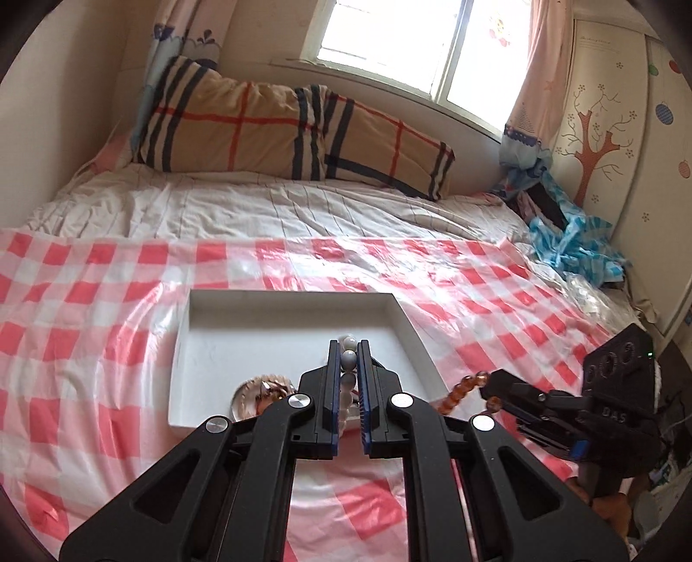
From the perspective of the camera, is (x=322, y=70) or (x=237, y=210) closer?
(x=237, y=210)

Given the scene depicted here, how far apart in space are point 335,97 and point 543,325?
0.955m

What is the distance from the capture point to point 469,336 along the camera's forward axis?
37.5cm

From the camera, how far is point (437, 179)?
102.4 cm

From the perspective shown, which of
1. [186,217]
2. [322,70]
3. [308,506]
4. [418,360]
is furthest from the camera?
[322,70]

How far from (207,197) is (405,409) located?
0.698 meters

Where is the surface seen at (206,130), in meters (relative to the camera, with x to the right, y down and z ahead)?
(-0.413, -0.451, 0.625)

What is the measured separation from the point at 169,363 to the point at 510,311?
0.616m

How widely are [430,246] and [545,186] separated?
3.599 feet

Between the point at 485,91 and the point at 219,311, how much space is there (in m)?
1.618

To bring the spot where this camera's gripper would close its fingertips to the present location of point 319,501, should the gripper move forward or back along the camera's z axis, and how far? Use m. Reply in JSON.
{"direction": "forward", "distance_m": 0.043}

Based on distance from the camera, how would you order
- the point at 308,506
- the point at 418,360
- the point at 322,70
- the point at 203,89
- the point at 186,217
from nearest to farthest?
the point at 308,506 → the point at 418,360 → the point at 186,217 → the point at 203,89 → the point at 322,70

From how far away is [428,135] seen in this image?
3.327ft

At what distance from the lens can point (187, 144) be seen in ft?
2.038

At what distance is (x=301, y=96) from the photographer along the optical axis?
2.414 ft

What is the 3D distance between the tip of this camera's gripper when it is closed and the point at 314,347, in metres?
0.203

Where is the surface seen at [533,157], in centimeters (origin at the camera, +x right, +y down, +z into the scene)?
(97.8, -64.7, 101.5)

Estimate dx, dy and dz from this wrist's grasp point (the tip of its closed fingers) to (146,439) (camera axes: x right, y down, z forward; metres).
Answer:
(-0.182, 0.111, 0.032)

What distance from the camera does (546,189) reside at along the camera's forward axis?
1.096 meters

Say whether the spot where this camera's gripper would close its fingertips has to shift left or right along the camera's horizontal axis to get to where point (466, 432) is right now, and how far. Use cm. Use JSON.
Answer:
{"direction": "right", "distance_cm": 3.8}

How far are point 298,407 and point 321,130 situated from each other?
0.930m

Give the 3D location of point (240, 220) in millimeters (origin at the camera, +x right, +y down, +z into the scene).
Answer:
(-234, -137, 557)

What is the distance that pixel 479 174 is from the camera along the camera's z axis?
46.62 inches

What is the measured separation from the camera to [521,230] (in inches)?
38.36

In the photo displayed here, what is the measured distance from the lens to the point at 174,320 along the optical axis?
0.296 metres

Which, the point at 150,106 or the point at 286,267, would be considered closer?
the point at 286,267

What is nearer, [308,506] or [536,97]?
[308,506]
